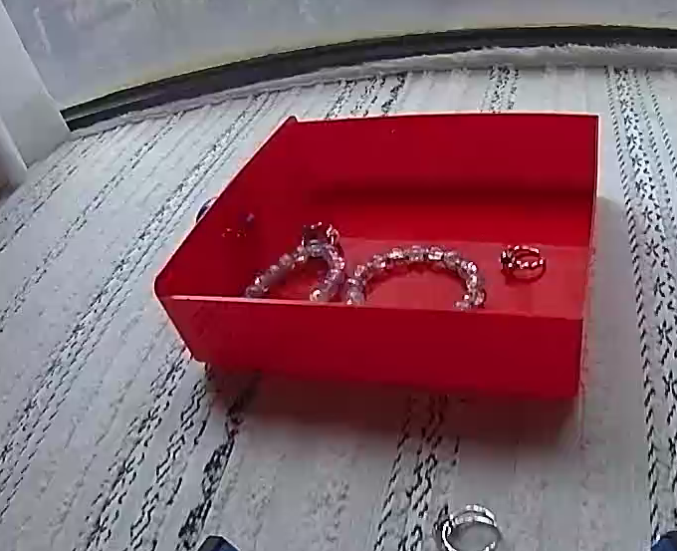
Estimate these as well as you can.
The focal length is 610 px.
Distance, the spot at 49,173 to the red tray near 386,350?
About 22.7 inches
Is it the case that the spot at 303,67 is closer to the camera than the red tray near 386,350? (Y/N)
N
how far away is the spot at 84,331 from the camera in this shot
About 15.5 inches
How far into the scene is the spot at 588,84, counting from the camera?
About 19.4 inches
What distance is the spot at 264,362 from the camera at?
About 11.9 inches
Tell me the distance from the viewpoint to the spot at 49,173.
About 26.5 inches
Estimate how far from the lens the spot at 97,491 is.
About 11.1 inches
